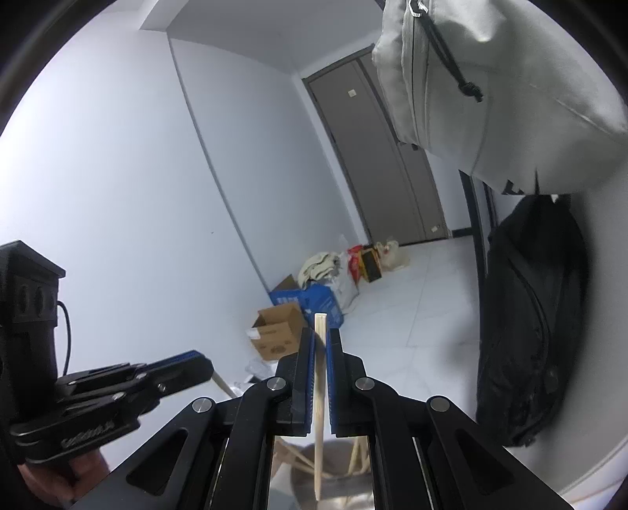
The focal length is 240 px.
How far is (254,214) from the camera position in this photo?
1.407 meters

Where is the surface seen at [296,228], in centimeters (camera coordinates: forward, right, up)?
(173.9, -17.6, 31.6)

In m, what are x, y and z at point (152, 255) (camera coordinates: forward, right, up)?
(0.870, -0.737, 0.069)

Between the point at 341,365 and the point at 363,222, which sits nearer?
the point at 341,365

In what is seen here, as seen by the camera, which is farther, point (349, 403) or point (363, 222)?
point (363, 222)

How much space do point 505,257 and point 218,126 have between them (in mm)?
1576

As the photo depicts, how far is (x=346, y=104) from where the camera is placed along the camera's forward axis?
1926 mm

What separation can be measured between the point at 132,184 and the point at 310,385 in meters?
1.184

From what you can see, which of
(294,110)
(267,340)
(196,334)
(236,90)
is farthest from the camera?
(294,110)

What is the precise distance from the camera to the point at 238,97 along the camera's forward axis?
4.407 ft

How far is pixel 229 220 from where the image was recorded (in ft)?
4.097

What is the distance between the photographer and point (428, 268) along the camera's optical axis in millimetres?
1737

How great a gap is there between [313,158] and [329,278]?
1232 millimetres

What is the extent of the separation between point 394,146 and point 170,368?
2339mm

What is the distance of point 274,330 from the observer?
3.671ft

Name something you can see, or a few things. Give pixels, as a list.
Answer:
- metal utensil holder (333, 482)
- wooden chopstick (318, 396)

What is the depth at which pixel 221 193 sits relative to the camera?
1221 millimetres

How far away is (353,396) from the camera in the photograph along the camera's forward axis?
0.077m
